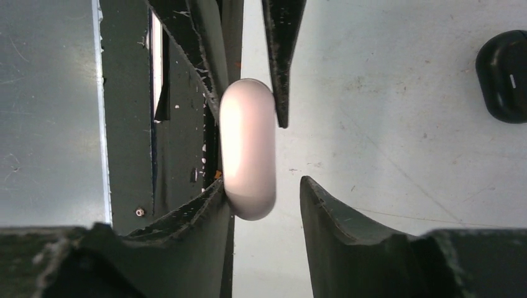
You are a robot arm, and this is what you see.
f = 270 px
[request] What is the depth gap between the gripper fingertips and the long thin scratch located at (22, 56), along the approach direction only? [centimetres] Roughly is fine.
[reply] 19 cm
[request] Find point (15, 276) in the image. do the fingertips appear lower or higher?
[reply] higher
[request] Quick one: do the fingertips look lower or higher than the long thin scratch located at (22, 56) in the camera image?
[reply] lower
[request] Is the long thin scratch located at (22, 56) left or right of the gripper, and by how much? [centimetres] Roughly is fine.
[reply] 28 cm to the left
